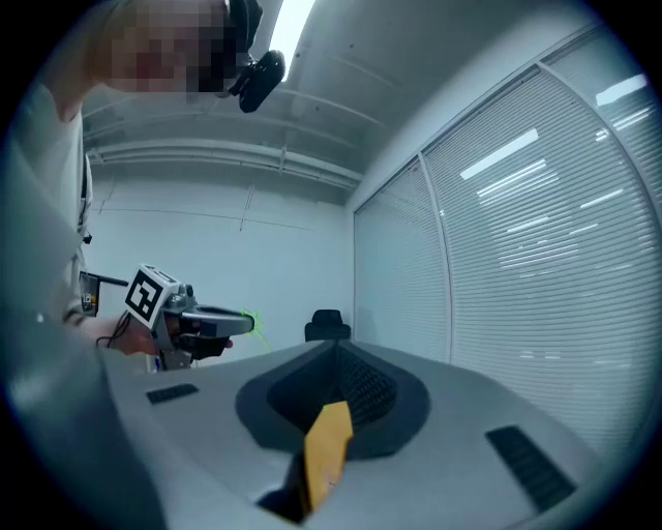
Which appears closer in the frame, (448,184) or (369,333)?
(448,184)

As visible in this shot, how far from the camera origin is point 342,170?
5.510 feet

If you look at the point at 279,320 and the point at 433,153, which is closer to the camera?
the point at 433,153

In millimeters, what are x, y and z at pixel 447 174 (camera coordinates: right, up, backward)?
(717, 570, -788)

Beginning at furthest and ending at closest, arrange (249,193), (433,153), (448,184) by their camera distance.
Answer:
(249,193) > (433,153) > (448,184)

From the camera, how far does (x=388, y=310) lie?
1.224 meters

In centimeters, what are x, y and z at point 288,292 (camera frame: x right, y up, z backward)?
(-53.0, -32.5, -172.1)

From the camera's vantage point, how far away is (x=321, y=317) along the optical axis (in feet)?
5.635

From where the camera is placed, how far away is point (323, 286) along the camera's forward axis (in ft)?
6.132

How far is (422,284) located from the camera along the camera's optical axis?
37.34 inches

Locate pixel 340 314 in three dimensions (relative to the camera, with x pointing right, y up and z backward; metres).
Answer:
(0.075, -0.617, -1.861)

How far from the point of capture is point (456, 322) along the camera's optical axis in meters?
0.687

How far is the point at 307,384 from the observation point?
73mm

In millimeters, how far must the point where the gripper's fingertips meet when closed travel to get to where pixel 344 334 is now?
1676

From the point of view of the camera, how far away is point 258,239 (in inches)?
67.52

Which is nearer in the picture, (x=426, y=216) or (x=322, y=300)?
(x=426, y=216)

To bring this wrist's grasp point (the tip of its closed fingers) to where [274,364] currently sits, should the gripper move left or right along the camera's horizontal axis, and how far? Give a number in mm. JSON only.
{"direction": "left", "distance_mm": 23}

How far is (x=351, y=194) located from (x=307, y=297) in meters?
1.477

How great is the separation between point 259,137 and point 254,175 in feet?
2.139

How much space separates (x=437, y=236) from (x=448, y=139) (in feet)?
2.262

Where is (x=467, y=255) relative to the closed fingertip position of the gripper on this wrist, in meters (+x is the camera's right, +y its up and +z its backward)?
(0.705, 0.099, -0.574)

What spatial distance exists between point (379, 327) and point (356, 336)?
41.5cm

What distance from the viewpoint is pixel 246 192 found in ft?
5.812

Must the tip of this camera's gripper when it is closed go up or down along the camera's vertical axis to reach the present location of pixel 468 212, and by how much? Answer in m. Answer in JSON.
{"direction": "up", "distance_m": 0.331}

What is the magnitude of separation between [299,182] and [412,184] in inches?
62.05

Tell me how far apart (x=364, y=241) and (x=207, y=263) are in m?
1.780

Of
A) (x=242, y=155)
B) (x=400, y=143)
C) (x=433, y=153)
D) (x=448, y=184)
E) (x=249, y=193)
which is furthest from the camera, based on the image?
(x=249, y=193)
